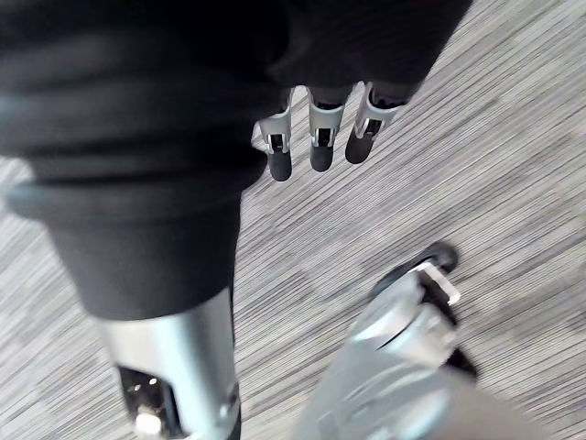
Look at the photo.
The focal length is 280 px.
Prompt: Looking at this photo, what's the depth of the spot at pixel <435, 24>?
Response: About 6.6 cm.

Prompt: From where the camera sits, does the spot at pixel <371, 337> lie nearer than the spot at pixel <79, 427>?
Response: yes

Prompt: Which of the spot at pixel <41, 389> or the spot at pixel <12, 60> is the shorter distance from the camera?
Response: The spot at pixel <12, 60> is closer to the camera.

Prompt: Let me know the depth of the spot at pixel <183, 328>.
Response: I'd say 6.6 cm.

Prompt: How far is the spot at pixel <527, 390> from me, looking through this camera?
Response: Somewhere near 46.1 cm.

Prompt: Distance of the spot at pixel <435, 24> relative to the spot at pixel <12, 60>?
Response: I'd say 8.5 cm.

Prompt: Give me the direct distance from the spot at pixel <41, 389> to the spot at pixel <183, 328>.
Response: I'd say 104.9 cm.

